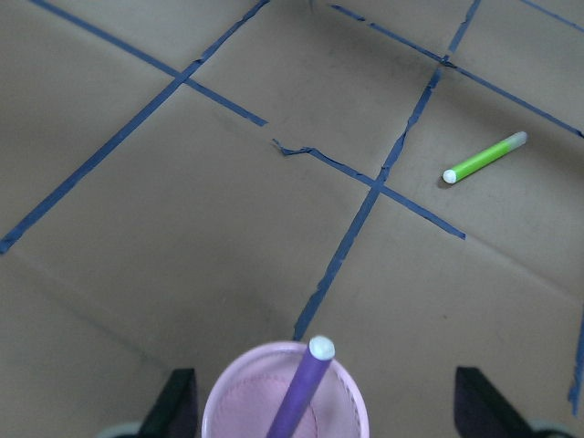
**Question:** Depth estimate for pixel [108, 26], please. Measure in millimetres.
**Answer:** 471 mm

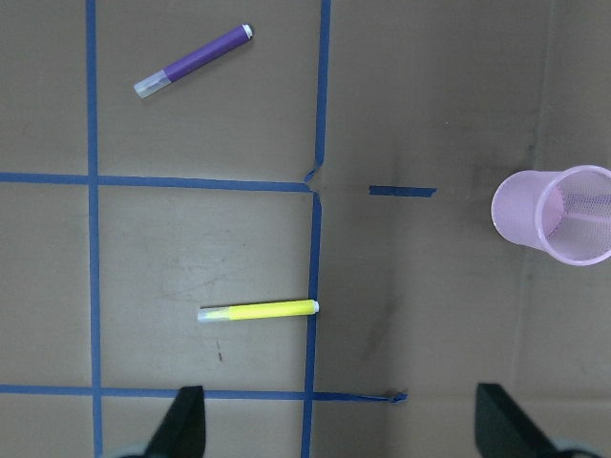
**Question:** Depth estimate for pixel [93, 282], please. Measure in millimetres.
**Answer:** 485 mm

